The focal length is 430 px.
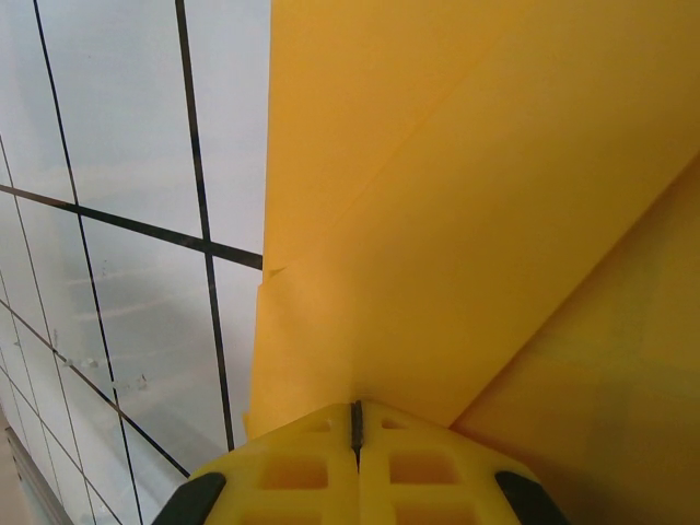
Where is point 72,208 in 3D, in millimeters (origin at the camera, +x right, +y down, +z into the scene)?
(-120, -26, 186)

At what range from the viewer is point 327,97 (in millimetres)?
78

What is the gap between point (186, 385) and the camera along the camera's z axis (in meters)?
0.152

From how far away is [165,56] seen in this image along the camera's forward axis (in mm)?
111

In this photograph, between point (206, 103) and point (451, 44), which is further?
point (206, 103)

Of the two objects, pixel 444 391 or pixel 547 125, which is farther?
pixel 444 391

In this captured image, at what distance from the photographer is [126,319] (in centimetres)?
17.5

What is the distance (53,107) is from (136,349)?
0.339 feet

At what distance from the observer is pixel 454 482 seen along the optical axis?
0.066m

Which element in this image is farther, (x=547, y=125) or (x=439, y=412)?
(x=439, y=412)

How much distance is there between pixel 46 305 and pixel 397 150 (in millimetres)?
271

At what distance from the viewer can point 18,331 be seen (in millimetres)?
339

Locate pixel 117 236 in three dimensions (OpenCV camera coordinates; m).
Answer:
(-0.086, -0.011, 0.160)

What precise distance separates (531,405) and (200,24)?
104mm

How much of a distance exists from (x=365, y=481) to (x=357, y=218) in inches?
1.70

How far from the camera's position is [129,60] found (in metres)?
0.123

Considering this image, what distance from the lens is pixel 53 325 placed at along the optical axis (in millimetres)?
260

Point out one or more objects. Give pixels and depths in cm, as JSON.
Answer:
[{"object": "paper", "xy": [438, 219], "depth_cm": 6.8}]
